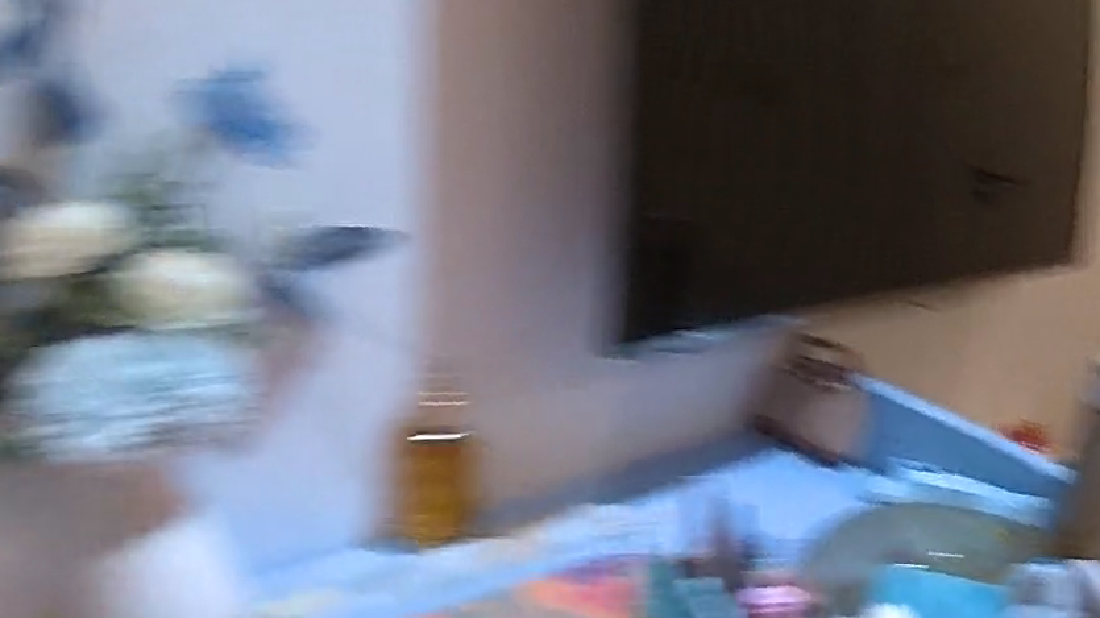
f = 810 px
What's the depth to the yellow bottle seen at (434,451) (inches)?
22.4 in
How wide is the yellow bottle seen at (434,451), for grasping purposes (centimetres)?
5.7 cm
